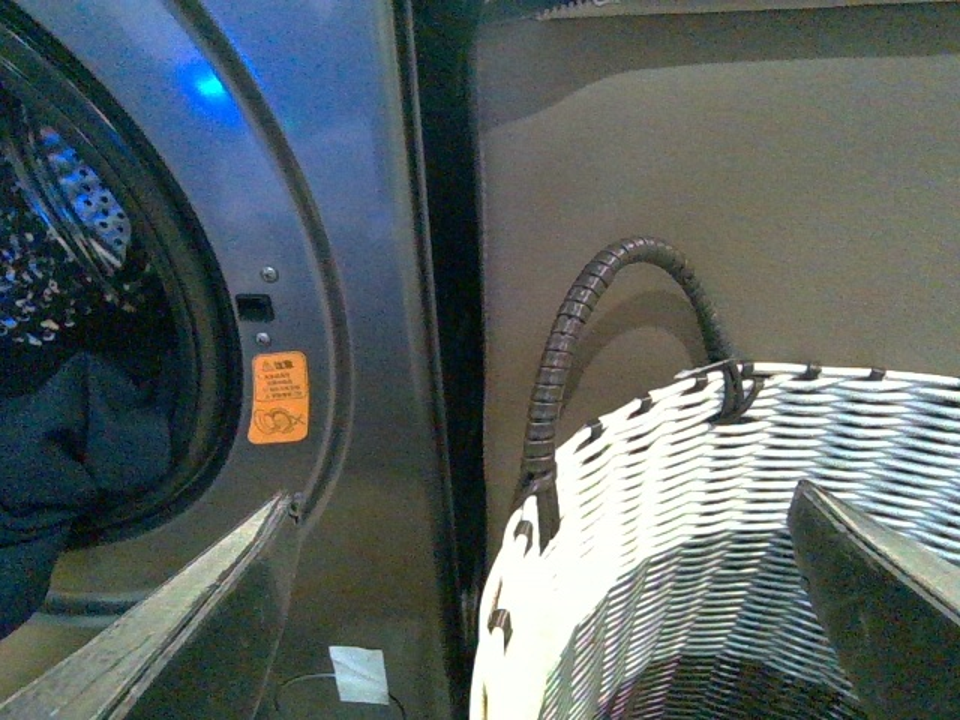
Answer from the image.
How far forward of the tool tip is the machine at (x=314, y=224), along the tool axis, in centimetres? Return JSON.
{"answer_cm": 20.1}

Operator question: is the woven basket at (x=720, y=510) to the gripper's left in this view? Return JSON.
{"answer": false}

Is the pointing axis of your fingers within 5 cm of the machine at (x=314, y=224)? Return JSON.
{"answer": false}

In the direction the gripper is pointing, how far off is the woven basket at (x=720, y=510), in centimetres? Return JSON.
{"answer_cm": 18.5}

